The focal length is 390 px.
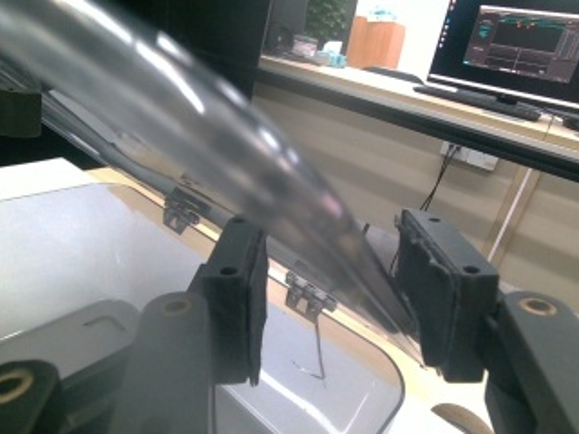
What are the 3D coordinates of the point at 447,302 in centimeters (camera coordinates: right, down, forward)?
(3.2, 1.8, 7.9)

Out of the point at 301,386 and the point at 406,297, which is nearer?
the point at 406,297

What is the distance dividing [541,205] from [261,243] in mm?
1310

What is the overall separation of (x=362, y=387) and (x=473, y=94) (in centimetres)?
155.6

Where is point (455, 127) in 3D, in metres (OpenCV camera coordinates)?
(0.382, -0.206, 0.892)

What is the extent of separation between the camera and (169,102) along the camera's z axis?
7.1cm

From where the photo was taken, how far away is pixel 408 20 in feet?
11.88

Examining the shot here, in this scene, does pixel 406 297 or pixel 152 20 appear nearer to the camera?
pixel 406 297

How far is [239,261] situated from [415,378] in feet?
0.87

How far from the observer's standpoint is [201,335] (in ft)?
0.21

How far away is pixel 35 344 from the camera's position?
10.32 inches

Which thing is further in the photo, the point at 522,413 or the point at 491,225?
the point at 491,225

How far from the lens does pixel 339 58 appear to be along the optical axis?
1.77m

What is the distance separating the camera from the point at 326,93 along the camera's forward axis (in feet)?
3.52

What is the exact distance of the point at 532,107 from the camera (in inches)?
54.85

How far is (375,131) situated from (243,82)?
1.602 feet

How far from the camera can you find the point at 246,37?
119.2cm
